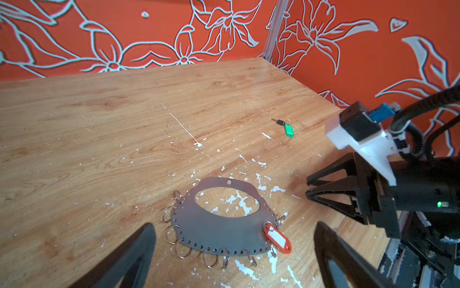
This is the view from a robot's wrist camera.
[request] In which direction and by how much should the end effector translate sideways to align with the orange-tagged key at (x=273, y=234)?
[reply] 0.064m to the right, approximately.
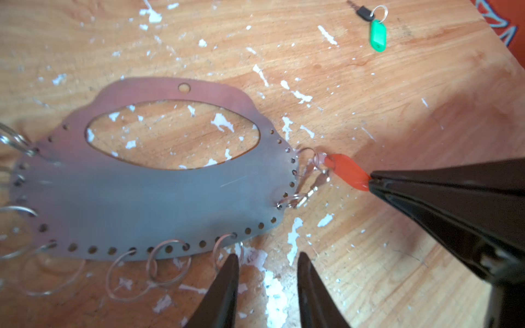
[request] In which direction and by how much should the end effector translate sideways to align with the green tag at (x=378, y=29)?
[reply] 0.143m to the right, approximately.
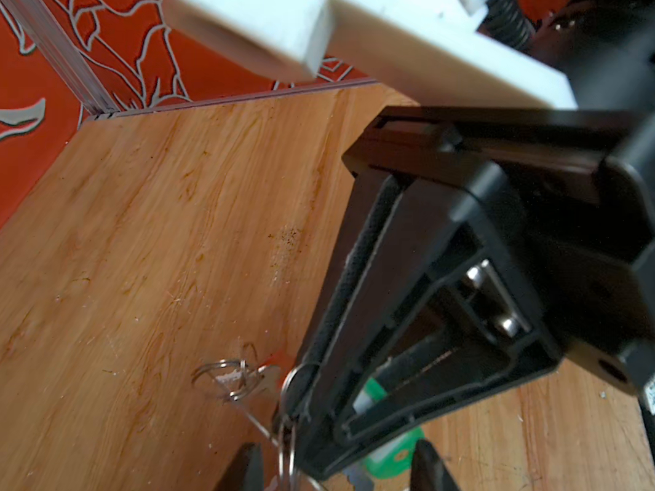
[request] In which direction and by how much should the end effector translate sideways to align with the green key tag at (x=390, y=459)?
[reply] 0.020m to the right, approximately.
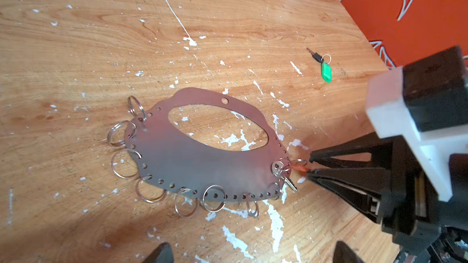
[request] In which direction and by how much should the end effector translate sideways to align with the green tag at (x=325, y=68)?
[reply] 0.145m to the right, approximately.
